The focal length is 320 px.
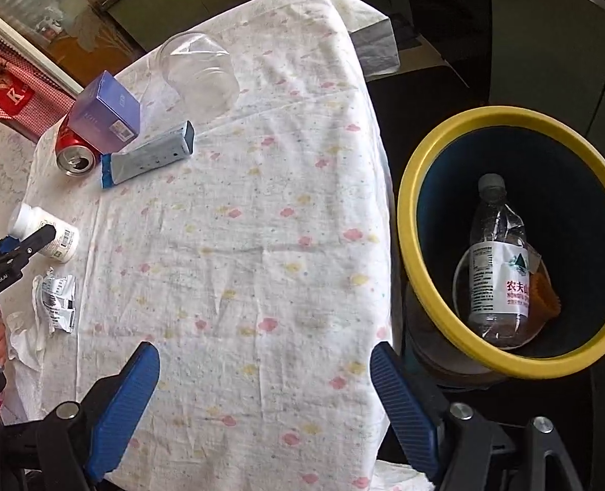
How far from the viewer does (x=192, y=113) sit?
29.8 cm

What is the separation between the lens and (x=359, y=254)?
7.18 inches

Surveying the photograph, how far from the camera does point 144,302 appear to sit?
0.223 meters

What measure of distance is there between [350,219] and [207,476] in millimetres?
188

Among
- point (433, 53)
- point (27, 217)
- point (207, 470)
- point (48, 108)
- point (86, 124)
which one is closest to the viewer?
point (207, 470)

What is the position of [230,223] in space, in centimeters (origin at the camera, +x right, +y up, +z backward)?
(-5.2, 1.6, -22.3)

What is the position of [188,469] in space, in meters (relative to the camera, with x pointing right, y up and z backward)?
(-0.071, -0.148, -0.159)

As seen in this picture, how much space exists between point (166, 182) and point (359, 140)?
17.4 cm

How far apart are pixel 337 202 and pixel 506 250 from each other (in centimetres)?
18.2

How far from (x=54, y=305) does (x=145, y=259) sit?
0.381ft

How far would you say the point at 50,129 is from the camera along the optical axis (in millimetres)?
458

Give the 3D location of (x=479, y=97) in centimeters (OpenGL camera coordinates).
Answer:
(63.6, 52.1, -89.6)

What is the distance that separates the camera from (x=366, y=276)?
6.93 inches

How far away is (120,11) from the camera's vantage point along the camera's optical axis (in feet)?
3.341

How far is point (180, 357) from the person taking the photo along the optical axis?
0.636 feet

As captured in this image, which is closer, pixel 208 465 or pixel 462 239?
pixel 208 465

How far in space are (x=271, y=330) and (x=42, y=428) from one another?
0.141 m

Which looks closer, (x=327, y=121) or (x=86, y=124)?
(x=327, y=121)

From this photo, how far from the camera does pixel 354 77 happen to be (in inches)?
9.52

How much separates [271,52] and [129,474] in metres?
0.421

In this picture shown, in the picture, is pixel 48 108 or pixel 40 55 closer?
pixel 40 55

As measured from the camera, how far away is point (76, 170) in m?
0.325

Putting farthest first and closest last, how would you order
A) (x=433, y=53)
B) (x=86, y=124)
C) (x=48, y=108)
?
(x=433, y=53), (x=48, y=108), (x=86, y=124)
